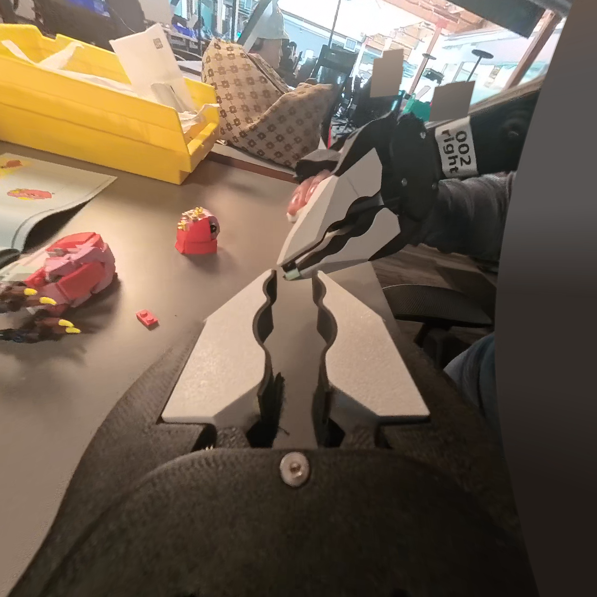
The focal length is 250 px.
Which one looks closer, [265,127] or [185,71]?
[265,127]

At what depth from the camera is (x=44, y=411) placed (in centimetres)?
14.0

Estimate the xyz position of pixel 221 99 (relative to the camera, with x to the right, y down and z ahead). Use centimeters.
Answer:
(-16.1, -41.5, 52.3)

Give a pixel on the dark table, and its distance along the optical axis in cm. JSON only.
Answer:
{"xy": [93, 373], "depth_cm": 16.1}

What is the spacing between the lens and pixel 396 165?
17.6 cm

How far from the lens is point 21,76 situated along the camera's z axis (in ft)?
0.94

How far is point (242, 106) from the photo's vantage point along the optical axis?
522mm

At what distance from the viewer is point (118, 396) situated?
155 millimetres

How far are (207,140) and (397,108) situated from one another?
434.2cm

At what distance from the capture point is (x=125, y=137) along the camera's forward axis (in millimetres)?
333

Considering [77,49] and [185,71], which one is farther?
[185,71]

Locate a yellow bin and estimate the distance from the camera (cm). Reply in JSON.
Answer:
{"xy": [97, 106], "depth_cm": 30.8}

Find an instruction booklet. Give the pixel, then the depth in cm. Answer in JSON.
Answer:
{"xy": [32, 193], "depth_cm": 27.4}

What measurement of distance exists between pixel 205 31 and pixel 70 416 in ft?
20.23

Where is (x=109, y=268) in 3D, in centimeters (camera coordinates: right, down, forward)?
(-15.7, -2.5, 20.7)

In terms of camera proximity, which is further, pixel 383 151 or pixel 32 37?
pixel 32 37

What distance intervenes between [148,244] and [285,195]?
284 mm

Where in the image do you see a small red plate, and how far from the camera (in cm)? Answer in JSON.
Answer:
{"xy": [147, 318], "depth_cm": 19.5}

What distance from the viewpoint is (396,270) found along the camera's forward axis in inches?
70.63

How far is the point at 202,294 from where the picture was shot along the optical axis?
0.24 m
